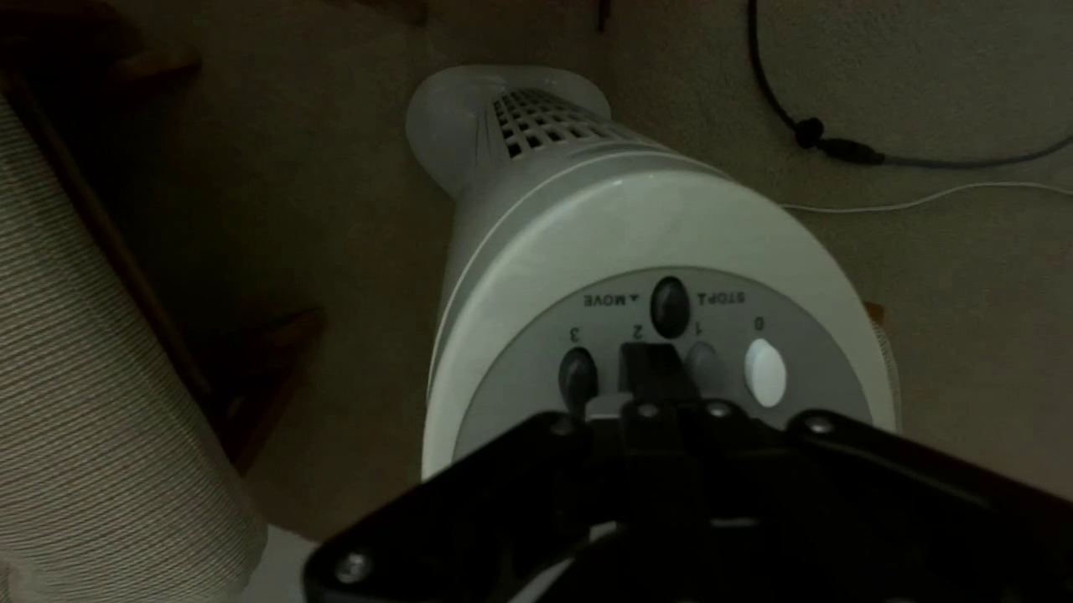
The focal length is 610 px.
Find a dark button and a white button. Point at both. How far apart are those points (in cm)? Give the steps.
Dark button: pixel (578, 378), depth ≈ 16.6 cm
White button: pixel (765, 373), depth ≈ 17.2 cm
Gap in the image plane ≈ 5.3 cm
Depth gap = 17.2 − 16.6 = 0.6 cm
Straight-line distance = √(gap in the image plane² + depth gap²) = √(5.3² + 0.6²) = 5.3 cm
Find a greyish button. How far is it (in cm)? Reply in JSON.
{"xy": [703, 365], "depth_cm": 16.9}
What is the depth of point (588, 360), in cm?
16.9
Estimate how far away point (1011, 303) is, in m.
1.00
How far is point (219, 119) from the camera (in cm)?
82.2
